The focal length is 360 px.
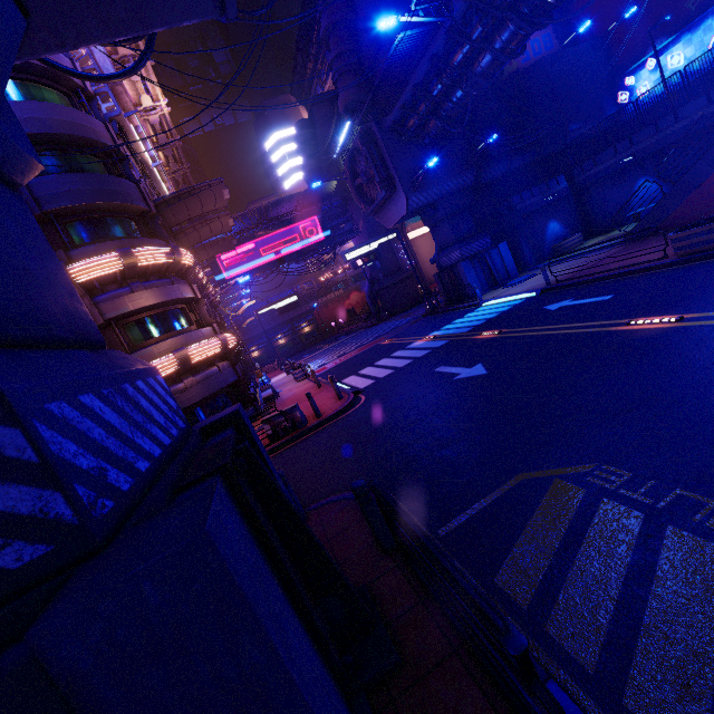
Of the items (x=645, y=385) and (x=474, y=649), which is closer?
(x=474, y=649)

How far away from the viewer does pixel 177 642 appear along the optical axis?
152 centimetres

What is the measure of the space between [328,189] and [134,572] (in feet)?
139

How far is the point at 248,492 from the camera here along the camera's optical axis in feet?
10.1

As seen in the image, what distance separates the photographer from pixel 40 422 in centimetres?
192

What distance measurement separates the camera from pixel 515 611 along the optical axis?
143 inches

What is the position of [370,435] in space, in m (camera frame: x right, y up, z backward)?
(0.39, -2.19, -9.94)

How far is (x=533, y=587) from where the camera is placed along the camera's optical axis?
3.78 m

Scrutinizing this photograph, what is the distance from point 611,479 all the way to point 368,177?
24284 millimetres

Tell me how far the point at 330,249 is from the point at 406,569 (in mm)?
42753

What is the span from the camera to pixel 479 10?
14.3 metres

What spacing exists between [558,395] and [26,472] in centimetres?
807

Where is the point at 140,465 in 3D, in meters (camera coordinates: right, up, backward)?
(-1.68, -0.84, -2.77)

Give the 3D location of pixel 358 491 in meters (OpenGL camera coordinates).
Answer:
(0.02, -1.81, -4.81)

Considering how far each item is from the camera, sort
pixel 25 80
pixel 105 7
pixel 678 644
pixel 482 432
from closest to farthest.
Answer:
pixel 678 644, pixel 105 7, pixel 482 432, pixel 25 80

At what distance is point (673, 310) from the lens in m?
8.78

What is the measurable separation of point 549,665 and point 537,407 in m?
4.96

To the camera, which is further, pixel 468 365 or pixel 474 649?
pixel 468 365

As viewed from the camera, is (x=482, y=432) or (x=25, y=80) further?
(x=25, y=80)

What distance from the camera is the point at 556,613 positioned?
11.3ft

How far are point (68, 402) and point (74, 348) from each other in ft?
4.66

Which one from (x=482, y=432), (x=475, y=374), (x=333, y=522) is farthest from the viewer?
(x=475, y=374)

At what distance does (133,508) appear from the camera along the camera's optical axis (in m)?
2.38
